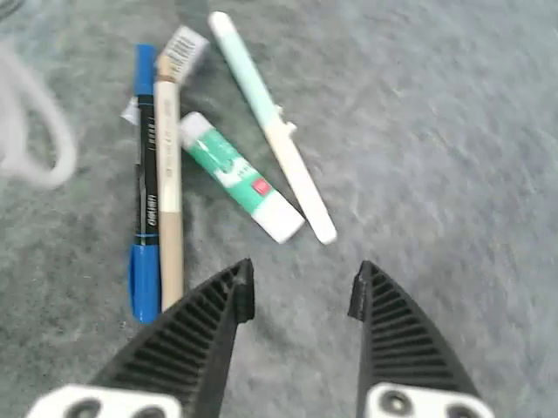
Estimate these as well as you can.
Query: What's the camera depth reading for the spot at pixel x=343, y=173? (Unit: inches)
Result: 9 inches
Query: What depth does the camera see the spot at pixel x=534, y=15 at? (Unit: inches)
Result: 10 inches
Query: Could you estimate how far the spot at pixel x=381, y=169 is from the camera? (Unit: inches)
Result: 9 inches
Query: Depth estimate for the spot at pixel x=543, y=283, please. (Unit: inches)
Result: 9 inches
